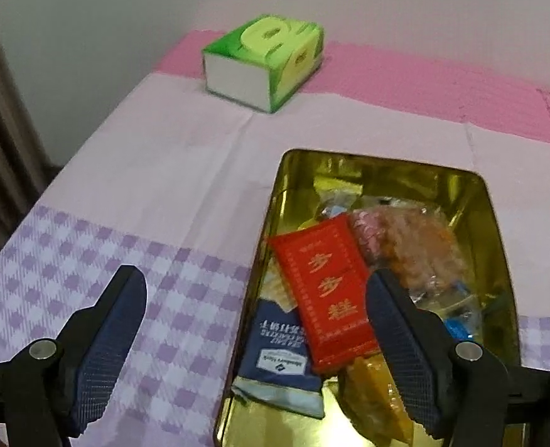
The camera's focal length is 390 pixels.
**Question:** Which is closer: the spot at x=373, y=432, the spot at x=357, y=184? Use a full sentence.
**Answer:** Checking the spot at x=373, y=432 against the spot at x=357, y=184, the one with less depth is the spot at x=373, y=432.

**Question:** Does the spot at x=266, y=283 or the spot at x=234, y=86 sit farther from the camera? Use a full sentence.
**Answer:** Comparing how far the spot at x=266, y=283 and the spot at x=234, y=86 are from the camera, the farther is the spot at x=234, y=86.

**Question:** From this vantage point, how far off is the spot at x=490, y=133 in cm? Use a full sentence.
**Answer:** The spot at x=490, y=133 lies at roughly 40.2cm from the camera.

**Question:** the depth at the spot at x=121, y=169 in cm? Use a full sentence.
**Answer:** From where the picture was taken, the spot at x=121, y=169 is about 35.6cm away.

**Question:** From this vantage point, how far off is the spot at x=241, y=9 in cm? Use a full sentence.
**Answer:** The spot at x=241, y=9 is at a depth of 51.2cm.

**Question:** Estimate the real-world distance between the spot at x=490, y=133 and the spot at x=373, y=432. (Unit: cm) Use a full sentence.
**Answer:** The distance from the spot at x=490, y=133 to the spot at x=373, y=432 is 35.9cm.

